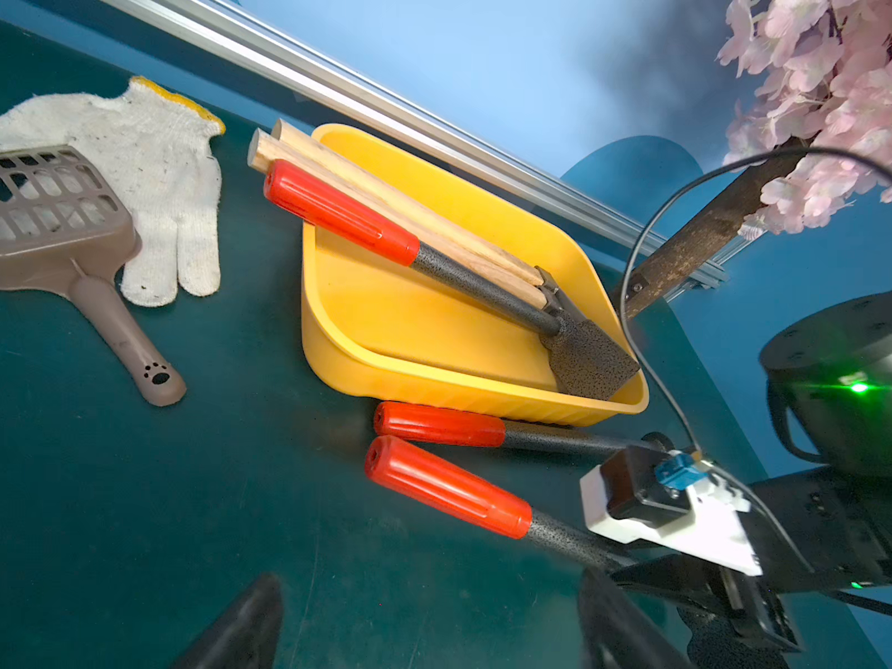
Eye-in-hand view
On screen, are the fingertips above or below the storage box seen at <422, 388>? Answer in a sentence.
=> The fingertips appear below the storage box seen at <422, 388> in the image.
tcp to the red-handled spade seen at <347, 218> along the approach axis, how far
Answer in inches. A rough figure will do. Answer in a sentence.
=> Ignoring sideways offset, the red-handled spade seen at <347, 218> is ahead of the fingertips along the gripper's axis by 8 inches.
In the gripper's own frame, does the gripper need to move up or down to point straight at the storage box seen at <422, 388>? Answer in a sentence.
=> In the tool frame, pointing straight at the storage box seen at <422, 388> requires the gripper to move down.
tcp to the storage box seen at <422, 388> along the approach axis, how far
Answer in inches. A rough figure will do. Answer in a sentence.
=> Ignoring sideways offset, the storage box seen at <422, 388> is ahead of the fingertips along the gripper's axis by 7 inches.
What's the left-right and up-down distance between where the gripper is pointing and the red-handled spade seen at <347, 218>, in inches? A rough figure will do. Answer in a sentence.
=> Pointing the fingers straight at the red-handled spade seen at <347, 218> calls for a shift of 2 inches to the left and 2 inches up.
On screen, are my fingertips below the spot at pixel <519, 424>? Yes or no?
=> Yes.
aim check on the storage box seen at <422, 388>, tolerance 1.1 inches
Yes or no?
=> No
